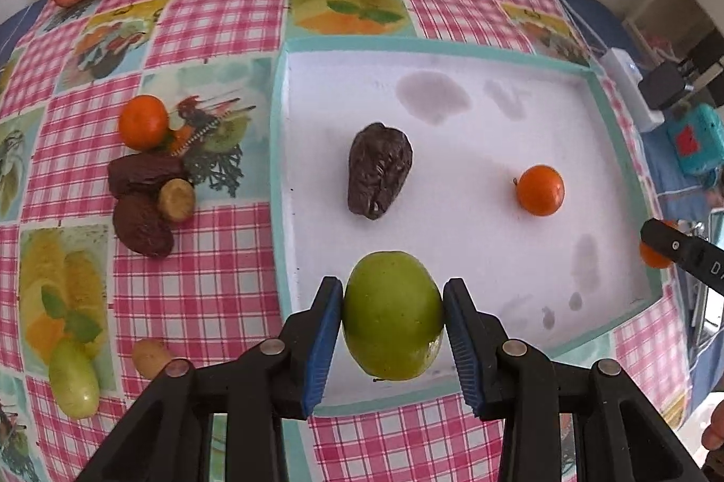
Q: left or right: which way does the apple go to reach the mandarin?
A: right
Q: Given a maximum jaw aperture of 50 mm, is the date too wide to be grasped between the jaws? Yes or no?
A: No.
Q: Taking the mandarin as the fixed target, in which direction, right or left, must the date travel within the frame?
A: right
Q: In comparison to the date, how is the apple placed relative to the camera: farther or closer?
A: closer
